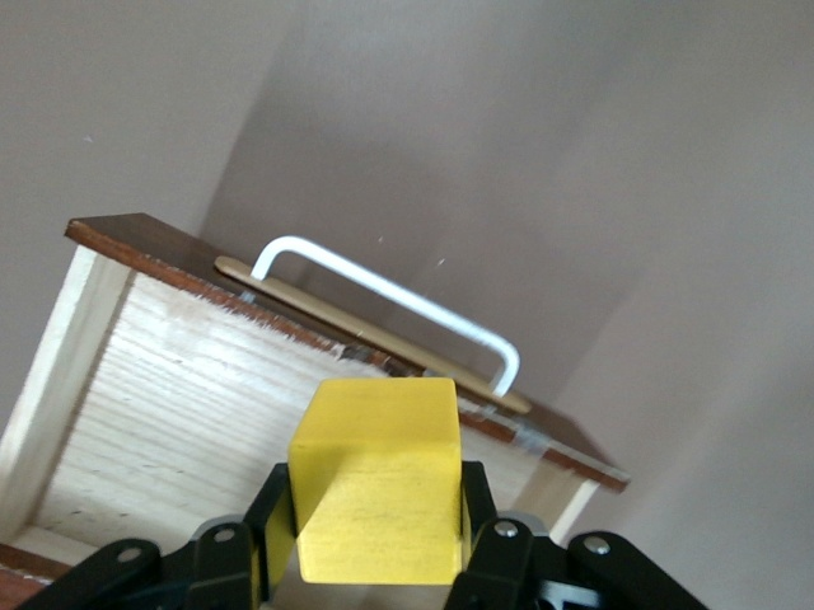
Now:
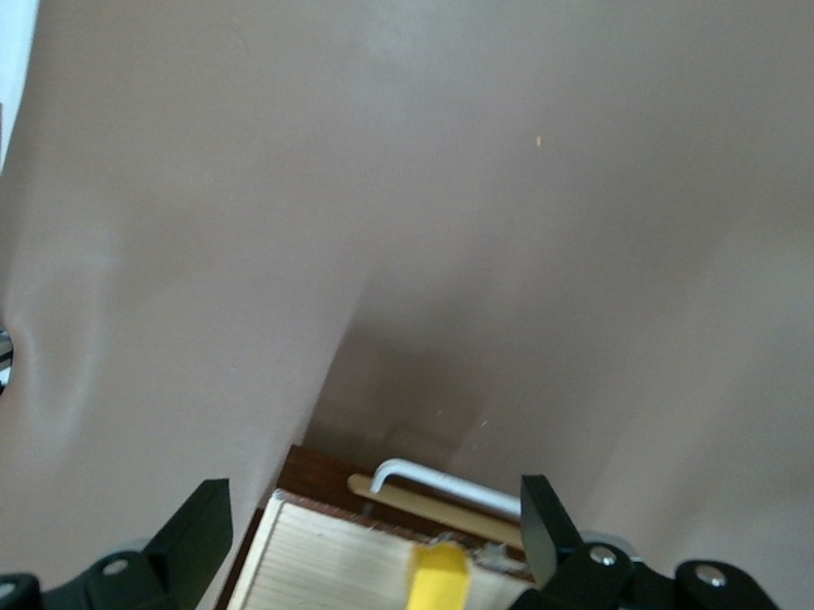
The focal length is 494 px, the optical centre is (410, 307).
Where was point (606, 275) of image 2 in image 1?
[629, 56]
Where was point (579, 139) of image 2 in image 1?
out of view
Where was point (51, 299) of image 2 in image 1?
out of view
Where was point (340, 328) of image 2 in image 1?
[248, 92]
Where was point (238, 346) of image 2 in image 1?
[96, 103]
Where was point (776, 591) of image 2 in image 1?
[773, 522]
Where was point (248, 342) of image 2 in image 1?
[112, 98]
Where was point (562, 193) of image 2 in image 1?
out of view
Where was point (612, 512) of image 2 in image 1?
[594, 406]
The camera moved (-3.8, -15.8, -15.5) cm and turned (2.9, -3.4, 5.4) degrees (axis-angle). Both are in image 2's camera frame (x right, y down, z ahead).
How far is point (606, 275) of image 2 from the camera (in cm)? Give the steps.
Match in image 1: (629, 56)
Lens distortion: small
Corrected for the turn = (629, 56) rotated by (-2.9, 3.4, -5.4) degrees = (635, 60)
Shift in y = 60 - 275 = -215 px
Pixels from centre = 60 - 307 = -247 px
Depth = (focal length * move down - pixels from centre * move ahead) / shift = (494 * (-15.8) - (-247) * (-15.5)) / (-215) = (-7805.2 - 3828.5) / (-215) = -11633.7 / (-215) = 54.1 cm
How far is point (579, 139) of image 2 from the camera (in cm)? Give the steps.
Match in image 1: out of view, so can't triangulate
Depth by eye ~ 49.5 cm
